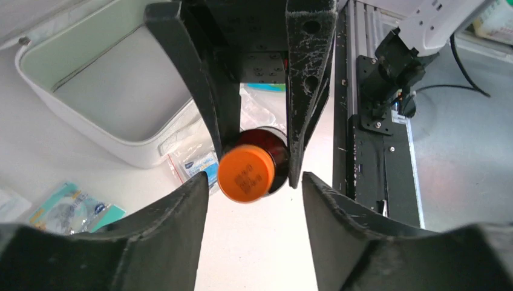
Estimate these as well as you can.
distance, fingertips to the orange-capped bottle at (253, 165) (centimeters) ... 1.9
